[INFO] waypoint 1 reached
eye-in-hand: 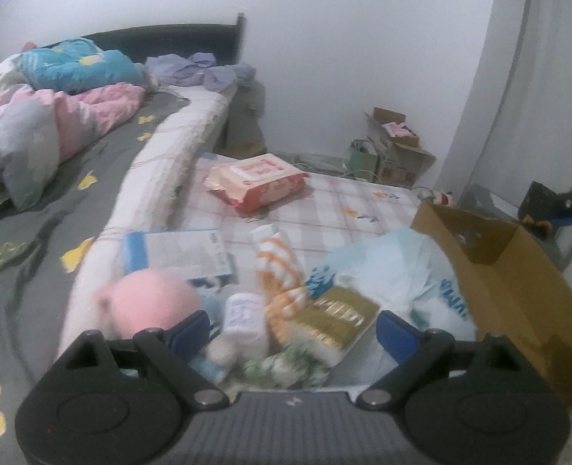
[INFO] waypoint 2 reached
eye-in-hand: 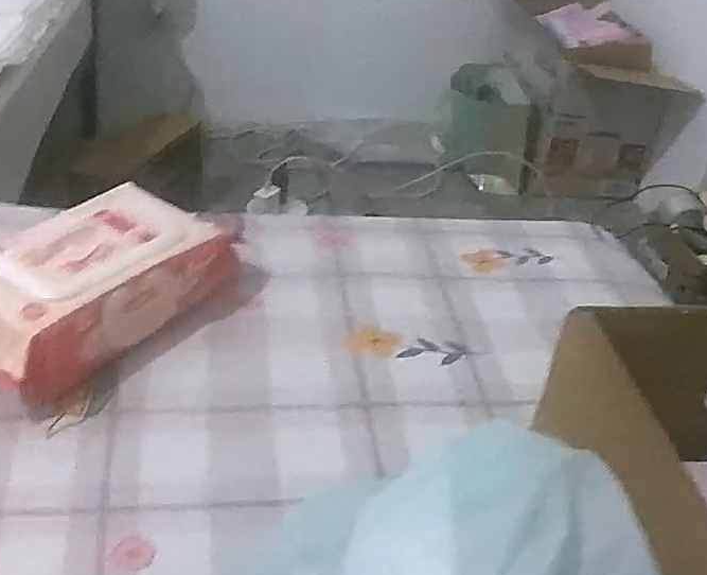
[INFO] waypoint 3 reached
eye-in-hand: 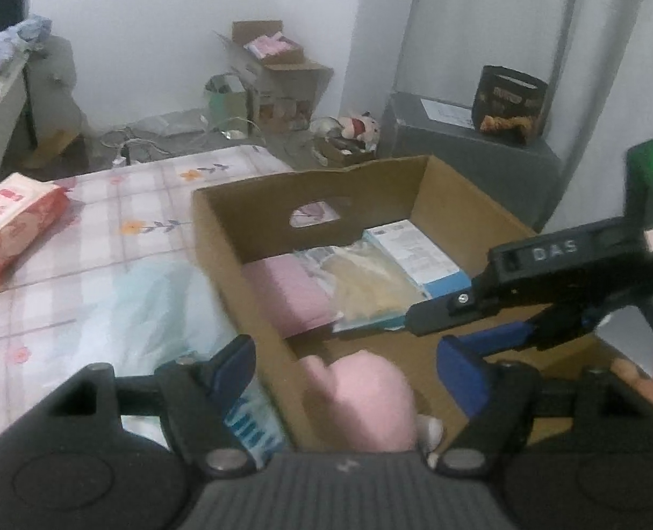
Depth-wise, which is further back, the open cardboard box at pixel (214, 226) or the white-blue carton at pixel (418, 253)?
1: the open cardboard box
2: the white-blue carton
2
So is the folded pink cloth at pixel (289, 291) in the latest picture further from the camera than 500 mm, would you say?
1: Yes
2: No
2
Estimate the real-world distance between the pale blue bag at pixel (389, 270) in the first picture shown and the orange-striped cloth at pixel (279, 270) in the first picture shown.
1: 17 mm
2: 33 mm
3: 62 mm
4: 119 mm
4
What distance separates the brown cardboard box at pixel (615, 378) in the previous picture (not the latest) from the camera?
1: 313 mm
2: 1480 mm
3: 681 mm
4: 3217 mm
1
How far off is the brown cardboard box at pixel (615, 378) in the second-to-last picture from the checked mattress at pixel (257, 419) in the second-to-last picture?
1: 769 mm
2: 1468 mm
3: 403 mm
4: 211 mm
4
